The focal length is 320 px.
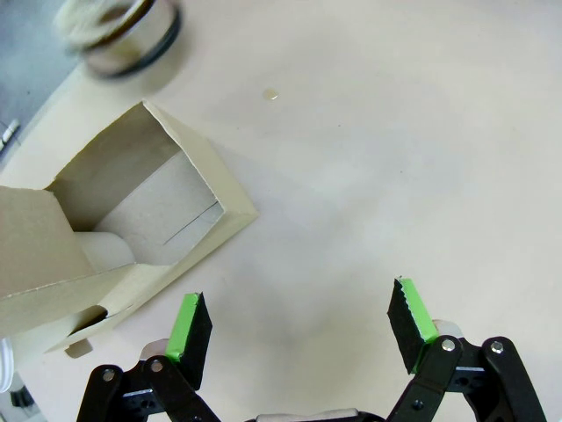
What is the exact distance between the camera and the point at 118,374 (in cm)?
8.4

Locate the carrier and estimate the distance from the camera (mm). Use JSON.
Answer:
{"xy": [123, 233], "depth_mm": 265}

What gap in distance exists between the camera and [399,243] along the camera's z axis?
0.755ft

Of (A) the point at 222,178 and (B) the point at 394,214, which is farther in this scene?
(B) the point at 394,214

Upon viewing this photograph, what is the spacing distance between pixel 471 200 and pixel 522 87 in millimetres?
128

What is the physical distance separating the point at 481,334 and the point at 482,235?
83 mm

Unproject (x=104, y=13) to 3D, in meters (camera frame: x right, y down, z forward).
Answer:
(-0.143, -0.163, 0.192)

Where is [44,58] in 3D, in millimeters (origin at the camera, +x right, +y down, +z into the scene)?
(-815, -541, 782)

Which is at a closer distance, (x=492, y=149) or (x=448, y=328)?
(x=448, y=328)

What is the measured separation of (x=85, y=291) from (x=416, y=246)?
22.4 cm

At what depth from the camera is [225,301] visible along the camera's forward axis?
24.8cm

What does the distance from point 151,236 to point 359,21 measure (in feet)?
0.868

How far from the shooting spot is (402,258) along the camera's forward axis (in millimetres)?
229

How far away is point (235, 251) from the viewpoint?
24.8 centimetres

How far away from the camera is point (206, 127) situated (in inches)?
10.15

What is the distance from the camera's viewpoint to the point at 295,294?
24.0 centimetres

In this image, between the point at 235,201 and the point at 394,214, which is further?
the point at 394,214

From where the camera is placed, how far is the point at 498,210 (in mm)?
218
